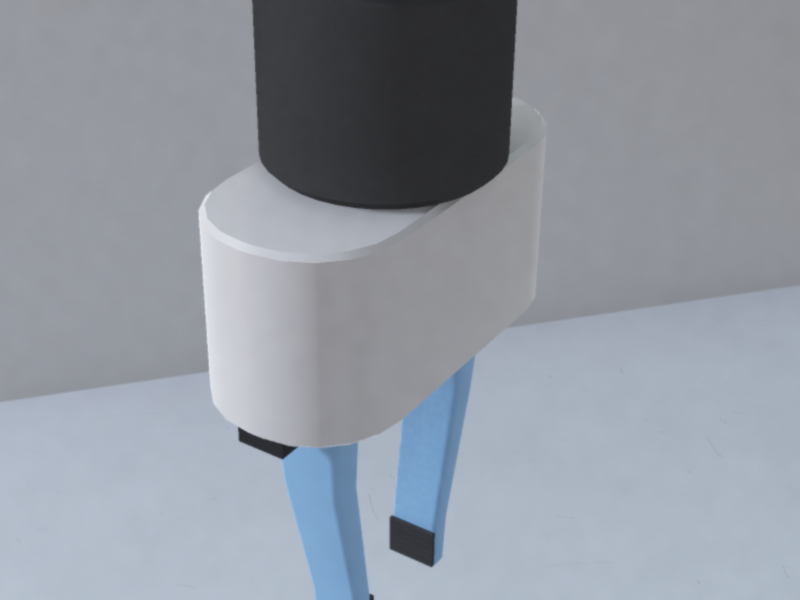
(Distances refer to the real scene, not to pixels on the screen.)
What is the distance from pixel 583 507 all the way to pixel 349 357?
1.633 feet

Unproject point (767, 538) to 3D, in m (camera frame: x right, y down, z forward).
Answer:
(0.211, 0.137, 0.813)

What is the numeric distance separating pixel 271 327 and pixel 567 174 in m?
0.642

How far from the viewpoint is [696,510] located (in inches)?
32.93

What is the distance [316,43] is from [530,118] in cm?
9.8

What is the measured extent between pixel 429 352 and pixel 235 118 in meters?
0.528

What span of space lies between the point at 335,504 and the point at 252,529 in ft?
1.361

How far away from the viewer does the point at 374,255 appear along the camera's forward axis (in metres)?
0.358

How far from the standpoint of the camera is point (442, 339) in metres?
0.400

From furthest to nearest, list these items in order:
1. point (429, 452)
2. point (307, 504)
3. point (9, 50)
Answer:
point (9, 50), point (429, 452), point (307, 504)

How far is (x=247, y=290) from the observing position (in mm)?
363

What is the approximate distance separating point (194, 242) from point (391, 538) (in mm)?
465

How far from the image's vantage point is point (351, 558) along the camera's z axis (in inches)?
17.19

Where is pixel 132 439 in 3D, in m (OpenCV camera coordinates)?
(-0.171, 0.089, 0.902)

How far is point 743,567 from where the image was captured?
79.0 cm

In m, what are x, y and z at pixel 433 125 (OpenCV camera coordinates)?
(0.009, -0.045, 0.362)

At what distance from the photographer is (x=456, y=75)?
0.358 m

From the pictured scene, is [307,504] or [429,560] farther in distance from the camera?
[429,560]

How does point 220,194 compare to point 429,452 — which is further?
point 429,452

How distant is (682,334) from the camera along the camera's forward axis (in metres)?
1.019

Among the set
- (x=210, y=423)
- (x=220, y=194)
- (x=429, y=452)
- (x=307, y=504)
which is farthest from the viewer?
(x=210, y=423)

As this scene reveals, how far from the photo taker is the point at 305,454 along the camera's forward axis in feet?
1.354
